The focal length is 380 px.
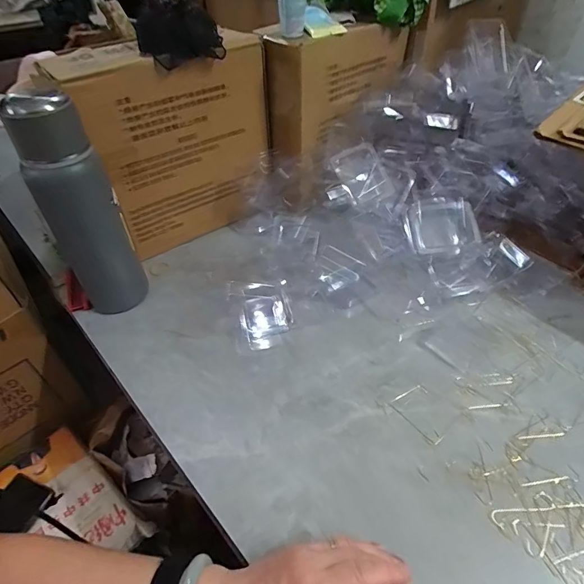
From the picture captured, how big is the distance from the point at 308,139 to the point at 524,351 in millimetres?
447

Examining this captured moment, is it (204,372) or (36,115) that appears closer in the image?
(36,115)

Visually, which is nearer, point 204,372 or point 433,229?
point 204,372

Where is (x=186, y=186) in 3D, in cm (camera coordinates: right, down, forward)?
(-16.8, -16.8, 60.4)

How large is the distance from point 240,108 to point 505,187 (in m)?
0.457

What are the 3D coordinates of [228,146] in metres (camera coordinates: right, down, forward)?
(-0.101, -0.233, 0.613)

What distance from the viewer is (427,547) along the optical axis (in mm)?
338

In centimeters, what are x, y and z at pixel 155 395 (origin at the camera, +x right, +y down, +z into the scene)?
(-16.0, 12.1, 44.8)

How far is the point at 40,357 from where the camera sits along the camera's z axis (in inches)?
25.09

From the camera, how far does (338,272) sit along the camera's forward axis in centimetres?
57.9

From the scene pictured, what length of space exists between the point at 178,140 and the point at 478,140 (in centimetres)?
47.5

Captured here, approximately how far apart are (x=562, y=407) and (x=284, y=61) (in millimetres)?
589

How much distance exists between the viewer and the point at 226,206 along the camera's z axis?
671 mm

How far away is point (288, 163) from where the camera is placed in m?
0.638

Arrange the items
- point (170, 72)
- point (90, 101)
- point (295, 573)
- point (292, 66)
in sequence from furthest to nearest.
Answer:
point (292, 66), point (170, 72), point (90, 101), point (295, 573)

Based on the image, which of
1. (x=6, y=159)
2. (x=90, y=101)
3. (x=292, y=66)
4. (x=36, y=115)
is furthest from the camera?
(x=6, y=159)

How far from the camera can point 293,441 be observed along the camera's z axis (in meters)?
0.408

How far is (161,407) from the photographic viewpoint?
0.435 metres

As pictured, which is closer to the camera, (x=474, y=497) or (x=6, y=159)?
(x=474, y=497)

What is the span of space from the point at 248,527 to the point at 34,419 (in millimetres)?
545

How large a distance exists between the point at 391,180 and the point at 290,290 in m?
0.256

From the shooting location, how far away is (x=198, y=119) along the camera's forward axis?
1.840 feet

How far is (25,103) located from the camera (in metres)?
0.368
